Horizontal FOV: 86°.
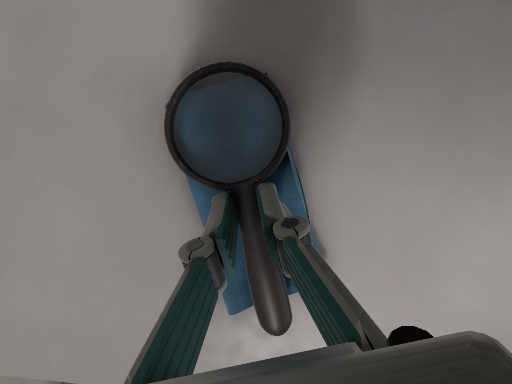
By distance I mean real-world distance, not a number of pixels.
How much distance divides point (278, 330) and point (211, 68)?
0.179 meters

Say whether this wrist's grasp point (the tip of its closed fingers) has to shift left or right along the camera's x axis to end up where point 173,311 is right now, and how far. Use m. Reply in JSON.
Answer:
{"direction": "left", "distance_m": 0.023}

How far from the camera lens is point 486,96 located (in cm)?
20.2

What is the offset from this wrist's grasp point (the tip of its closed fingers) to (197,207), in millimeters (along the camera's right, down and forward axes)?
(-39, -3, 34)

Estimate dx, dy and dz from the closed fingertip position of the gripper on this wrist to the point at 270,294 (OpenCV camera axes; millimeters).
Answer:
(15, 54, 10)

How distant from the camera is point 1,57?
0.209m

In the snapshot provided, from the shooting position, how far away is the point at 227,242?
0.457 feet

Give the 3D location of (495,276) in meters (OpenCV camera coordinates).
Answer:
(0.186, 0.066, 0.212)

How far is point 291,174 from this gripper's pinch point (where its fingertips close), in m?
0.045

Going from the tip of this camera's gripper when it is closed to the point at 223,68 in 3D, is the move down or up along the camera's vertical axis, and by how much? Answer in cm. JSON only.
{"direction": "up", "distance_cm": 9.5}

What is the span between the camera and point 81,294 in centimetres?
22.2

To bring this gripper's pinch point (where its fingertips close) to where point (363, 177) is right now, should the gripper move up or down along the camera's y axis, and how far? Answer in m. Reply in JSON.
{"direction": "up", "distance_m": 0.026}

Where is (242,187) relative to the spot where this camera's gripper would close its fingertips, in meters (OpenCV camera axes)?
(-0.004, -0.018, 0.009)

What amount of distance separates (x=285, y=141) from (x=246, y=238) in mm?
69

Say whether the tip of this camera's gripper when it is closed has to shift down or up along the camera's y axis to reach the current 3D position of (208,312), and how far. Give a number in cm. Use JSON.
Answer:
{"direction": "down", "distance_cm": 3.5}

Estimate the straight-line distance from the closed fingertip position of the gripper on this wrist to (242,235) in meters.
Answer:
0.020

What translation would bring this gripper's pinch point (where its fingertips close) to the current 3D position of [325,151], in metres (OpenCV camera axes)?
(0.058, -0.046, 0.037)

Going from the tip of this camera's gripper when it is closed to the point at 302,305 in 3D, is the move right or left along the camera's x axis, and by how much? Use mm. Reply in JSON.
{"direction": "right", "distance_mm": 43}

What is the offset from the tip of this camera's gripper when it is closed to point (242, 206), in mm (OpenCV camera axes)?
(-4, -5, 10)
